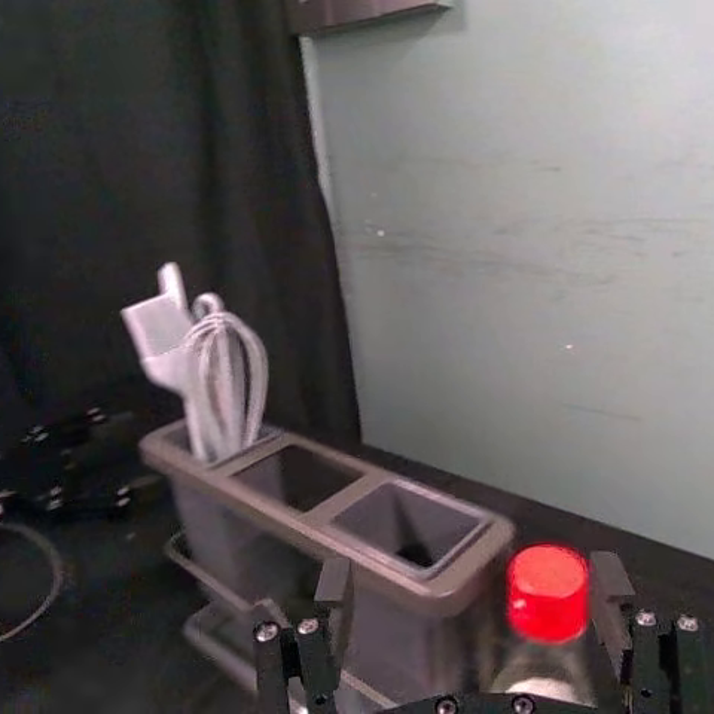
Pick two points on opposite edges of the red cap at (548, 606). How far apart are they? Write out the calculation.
Actual span ≈ 3.5 cm
Edges: (548, 545), (548, 641)
Apparent span = 641 - 545 = 96 px
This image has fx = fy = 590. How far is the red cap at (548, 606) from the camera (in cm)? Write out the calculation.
Distance = focal length · actual span / apparent span = 590 · 3.5 / 96 = 21.5 cm
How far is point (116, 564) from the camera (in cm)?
49.6
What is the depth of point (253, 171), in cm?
89.4
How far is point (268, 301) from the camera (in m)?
0.978
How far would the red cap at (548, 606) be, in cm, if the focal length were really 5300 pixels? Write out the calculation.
Distance = focal length · actual span / apparent span = 5300 · 3.5 / 96 = 193.2 cm
